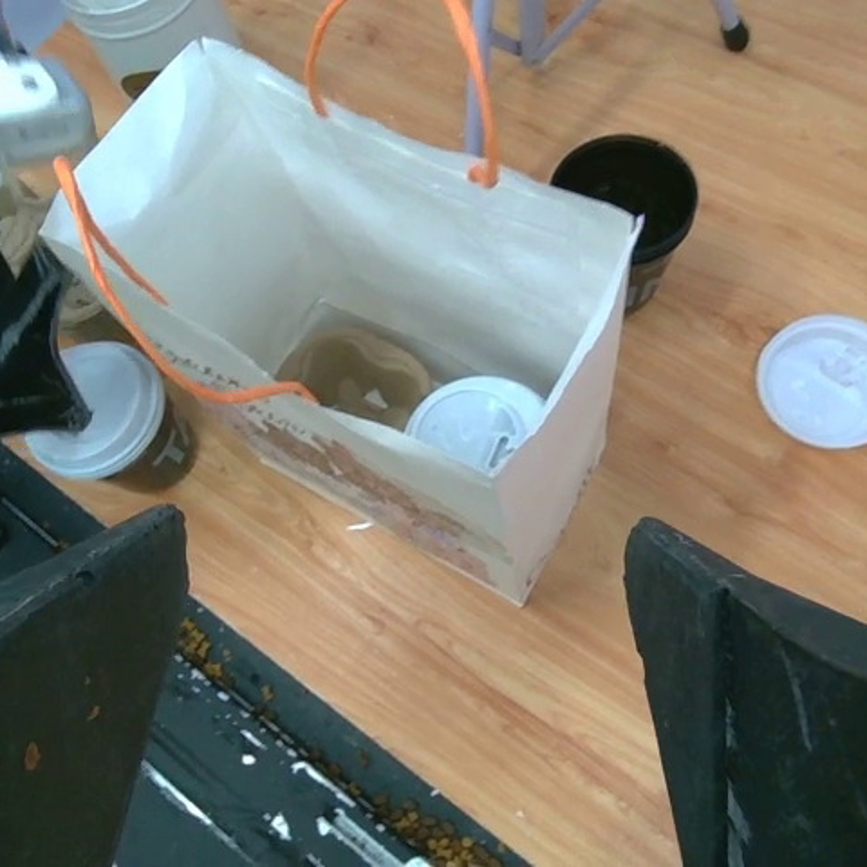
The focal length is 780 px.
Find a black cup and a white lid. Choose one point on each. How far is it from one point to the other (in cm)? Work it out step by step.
Black cup: pixel (620, 170), depth ≈ 49.6 cm
White lid: pixel (833, 369), depth ≈ 51.1 cm
Gap across the image ≈ 19.2 cm
Depth gap = 51.1 − 49.6 = 1.5 cm
Total distance = √(gap across the image² + depth gap²) = √(19.2² + 1.5²) = 19.3 cm
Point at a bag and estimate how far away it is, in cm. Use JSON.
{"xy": [300, 224], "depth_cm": 42.8}
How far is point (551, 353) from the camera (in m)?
0.405
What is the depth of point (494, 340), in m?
0.432
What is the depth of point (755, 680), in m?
0.086
